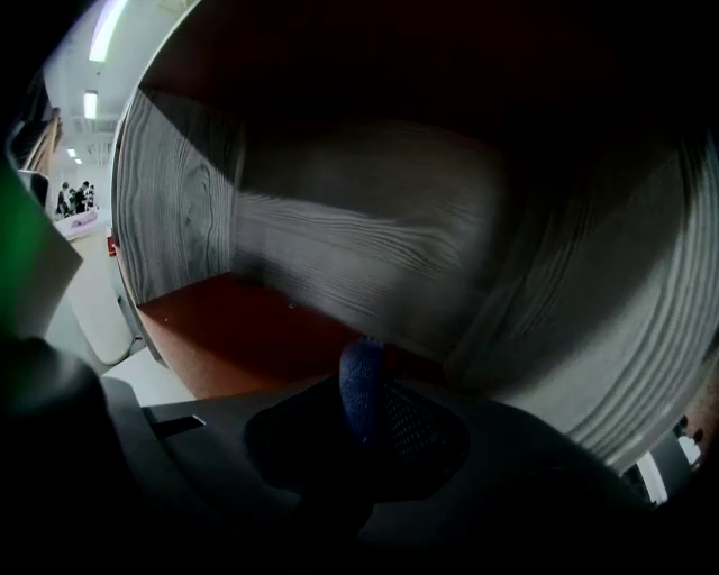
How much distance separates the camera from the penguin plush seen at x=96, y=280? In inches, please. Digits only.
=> Not in the image.
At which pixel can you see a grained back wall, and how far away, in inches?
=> x=370, y=247, 5.7 inches
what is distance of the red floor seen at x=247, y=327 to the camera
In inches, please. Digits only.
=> 5.4
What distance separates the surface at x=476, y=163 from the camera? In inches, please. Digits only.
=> 3.8
